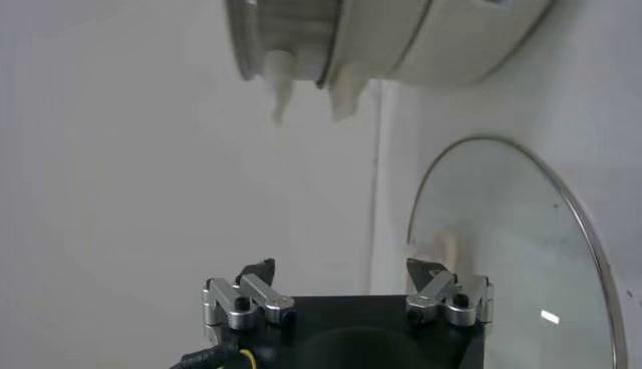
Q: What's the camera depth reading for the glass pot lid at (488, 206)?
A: Estimated at 290 millimeters.
